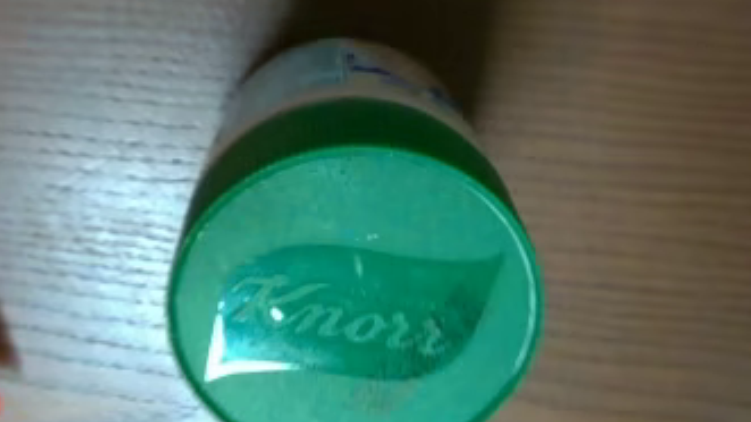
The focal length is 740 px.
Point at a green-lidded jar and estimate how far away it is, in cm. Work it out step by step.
Pixel: (355, 298)
Edge pixels: (173, 344), (500, 181)
Size in the image = sqrt((500 - 173)^2 + (344 - 181)^2) = 365 px
Actual size: about 6.1 cm
Distance = focal length * actual size / size in the image = 740 * 6.1 / 365 = 12.4 cm
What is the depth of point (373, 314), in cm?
12.5
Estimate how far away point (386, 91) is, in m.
0.128
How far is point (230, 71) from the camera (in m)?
0.187
